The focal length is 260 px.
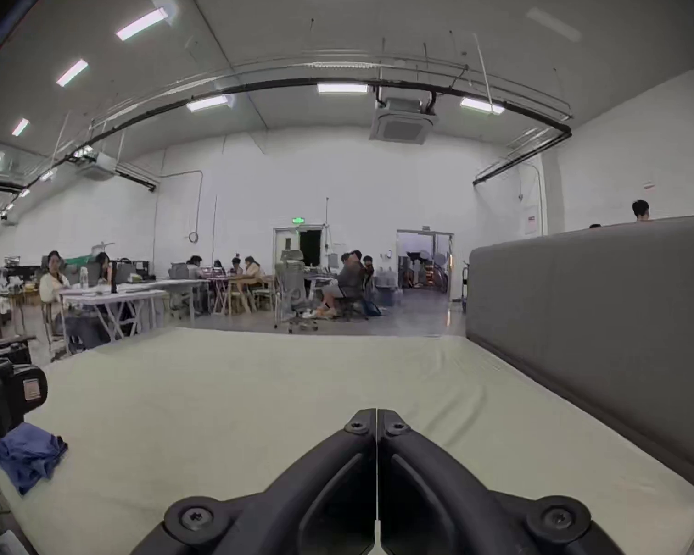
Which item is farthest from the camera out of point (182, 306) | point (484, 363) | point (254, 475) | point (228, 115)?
point (228, 115)

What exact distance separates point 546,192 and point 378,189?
16.387 feet

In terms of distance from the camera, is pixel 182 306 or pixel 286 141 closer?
pixel 182 306

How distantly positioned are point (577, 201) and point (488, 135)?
336.3cm

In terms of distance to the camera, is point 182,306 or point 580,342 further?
point 182,306

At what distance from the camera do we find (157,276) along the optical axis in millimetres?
7143

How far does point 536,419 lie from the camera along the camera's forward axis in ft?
1.534

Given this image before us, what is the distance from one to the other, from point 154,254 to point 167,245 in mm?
601

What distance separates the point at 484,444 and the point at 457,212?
770.8cm

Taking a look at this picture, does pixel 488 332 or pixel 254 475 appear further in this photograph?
pixel 488 332

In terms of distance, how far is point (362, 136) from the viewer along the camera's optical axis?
7.122 meters

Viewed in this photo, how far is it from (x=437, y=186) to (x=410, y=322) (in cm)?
468.8

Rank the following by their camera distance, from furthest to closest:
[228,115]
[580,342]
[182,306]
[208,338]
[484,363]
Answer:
1. [228,115]
2. [182,306]
3. [208,338]
4. [484,363]
5. [580,342]

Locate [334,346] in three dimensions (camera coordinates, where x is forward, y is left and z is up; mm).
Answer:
(1225, 64, -333)

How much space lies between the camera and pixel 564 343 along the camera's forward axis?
0.571 metres

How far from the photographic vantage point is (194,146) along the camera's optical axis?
7.073 meters

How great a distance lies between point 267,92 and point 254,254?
14.447 ft

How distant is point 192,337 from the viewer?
128.9 centimetres

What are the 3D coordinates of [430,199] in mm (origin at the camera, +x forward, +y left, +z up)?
(7149, -2380, 2321)

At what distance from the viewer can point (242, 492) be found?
310mm

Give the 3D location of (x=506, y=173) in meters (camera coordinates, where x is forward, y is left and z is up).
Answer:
(7.035, -5.100, 3.528)

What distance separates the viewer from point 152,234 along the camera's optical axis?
7.108m

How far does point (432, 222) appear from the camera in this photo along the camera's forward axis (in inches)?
281.87
